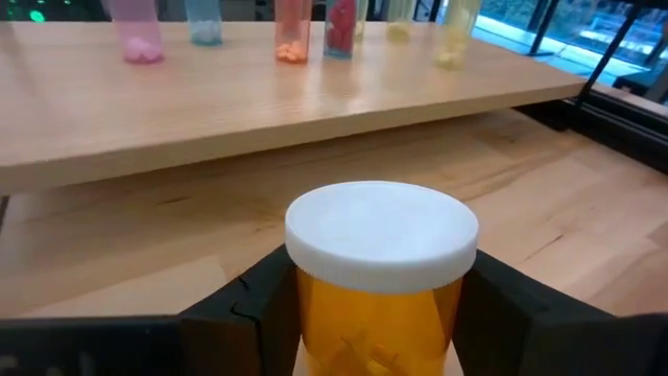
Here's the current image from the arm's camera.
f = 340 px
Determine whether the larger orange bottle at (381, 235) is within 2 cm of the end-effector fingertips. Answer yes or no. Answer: no
